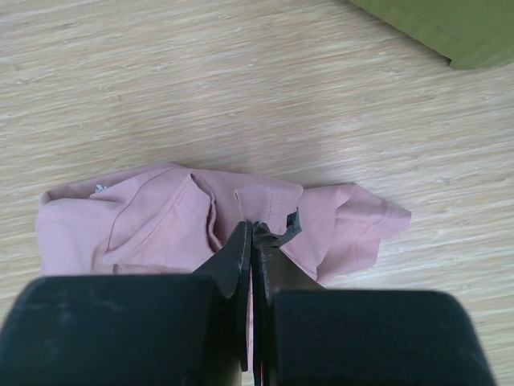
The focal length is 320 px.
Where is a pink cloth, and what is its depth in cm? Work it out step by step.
Position in the image: (161, 217)
Endpoints: (38, 217), (405, 228)
Apparent size = √((405 − 38)² + (228 − 217)²) = 367 px
Real size ≈ 36.6 cm
Distance = focal length × real size / apparent size = 320 × 36.6 / 367 = 31.9 cm
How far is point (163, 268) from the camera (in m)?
0.32
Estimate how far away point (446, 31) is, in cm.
27.5
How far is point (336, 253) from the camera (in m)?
0.34
